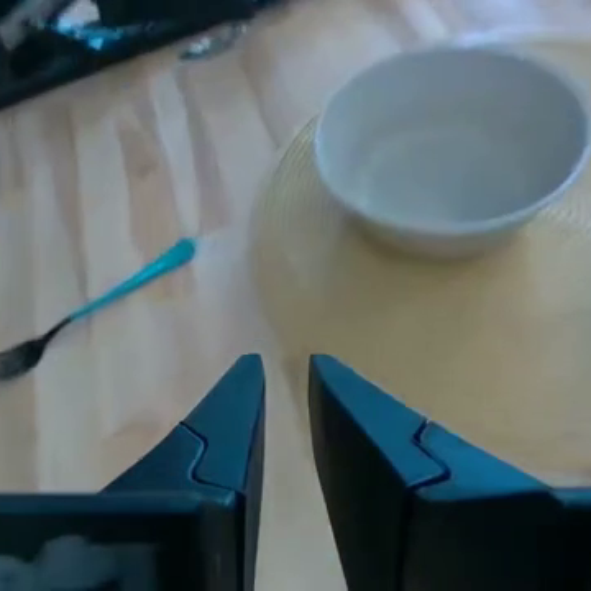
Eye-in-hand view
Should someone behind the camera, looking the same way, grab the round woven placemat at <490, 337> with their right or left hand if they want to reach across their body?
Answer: Left
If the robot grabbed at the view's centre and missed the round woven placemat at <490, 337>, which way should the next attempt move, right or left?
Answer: Right
